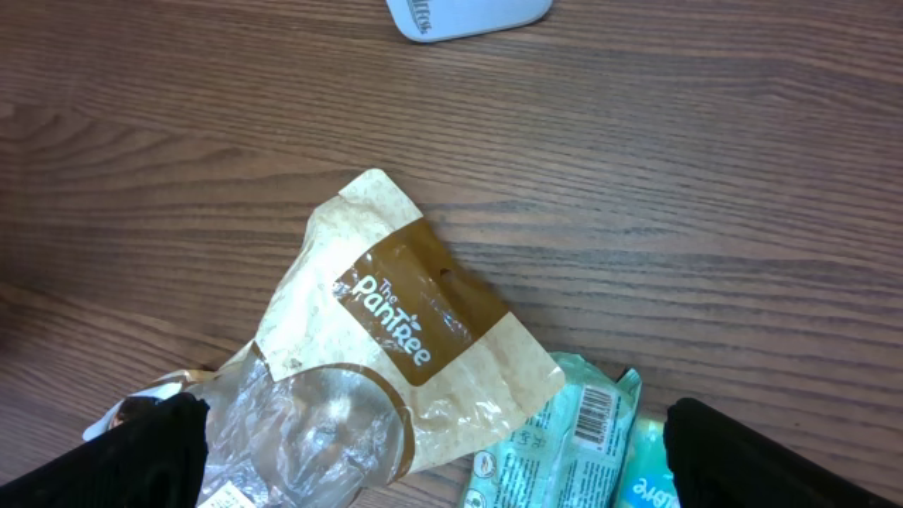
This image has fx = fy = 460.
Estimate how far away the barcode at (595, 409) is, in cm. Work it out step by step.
Physical size ≈ 2.5 cm
Edge pixels: (589, 441), (600, 390)
Size in the image = √((600 − 589)² + (441 − 390)²) = 52 px
Distance = focal length × physical size ÷ size in the image = 460 × 2.5 ÷ 52 = 22.1 cm
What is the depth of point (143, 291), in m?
0.294
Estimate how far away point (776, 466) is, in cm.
6.6
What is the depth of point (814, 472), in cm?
6.4
